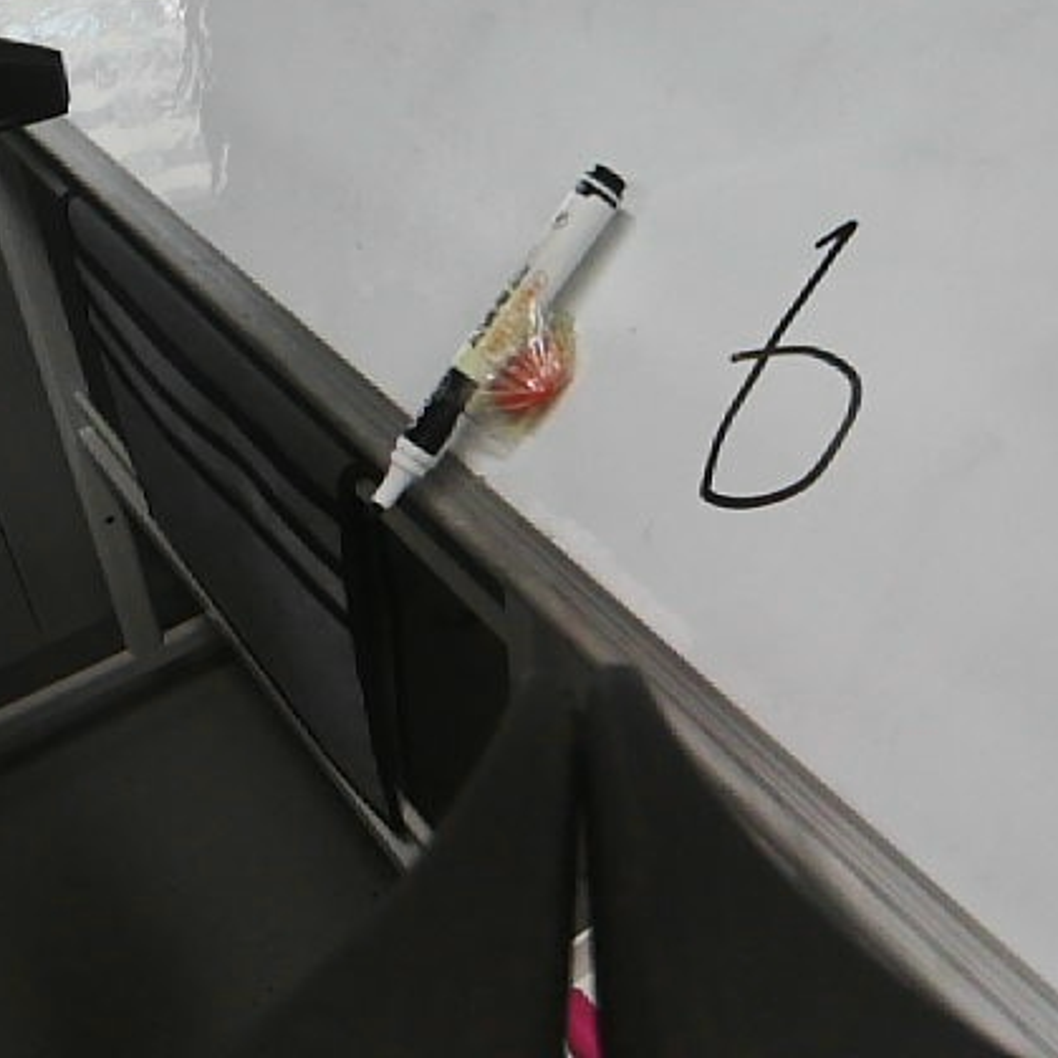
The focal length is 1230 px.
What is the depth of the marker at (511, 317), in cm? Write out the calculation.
Real span ≈ 13.2 cm
Opposite edges: (381, 505), (613, 172)
Apparent span = √((613 - 381)² + (505 - 172)²) = 406 px
Distance from the camera = focal length · real span / apparent span = 1230 · 13.2 / 406 = 40.0 cm
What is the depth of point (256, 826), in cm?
127.3
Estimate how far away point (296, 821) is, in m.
1.275
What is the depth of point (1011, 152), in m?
0.336
